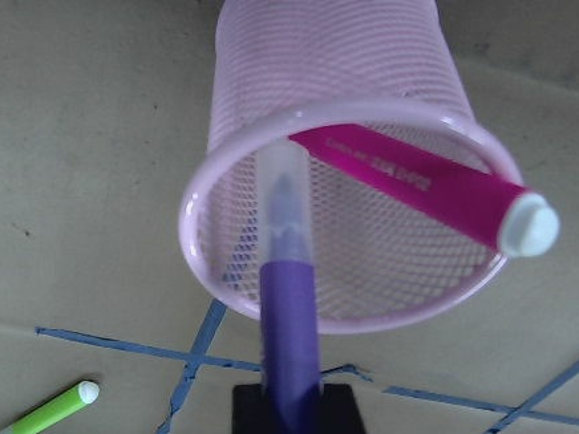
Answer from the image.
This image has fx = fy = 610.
### What's the range from the camera to the surface at (47, 203), in metres?
Roughly 0.289 meters.

### Length of the straight line joining the surface at (33, 421) and the surface at (242, 194), in metres?
0.337 meters

### how much deeper in the frame is the surface at (486, 31) than the surface at (337, 31)
(Unit: metres)
0.070 meters.

### Find the distance between the surface at (186, 144) and the camera. (Unit: metres)
It's about 0.263 meters away.

### Which has the larger depth value, the surface at (33, 421) or the surface at (242, 194)?
Probably the surface at (33, 421).

### Find the distance between the surface at (57, 153) and the camera. (Unit: metres)
About 0.265 meters.

### dist the surface at (47, 203) to the surface at (186, 144), in metres?
It's about 0.081 meters.

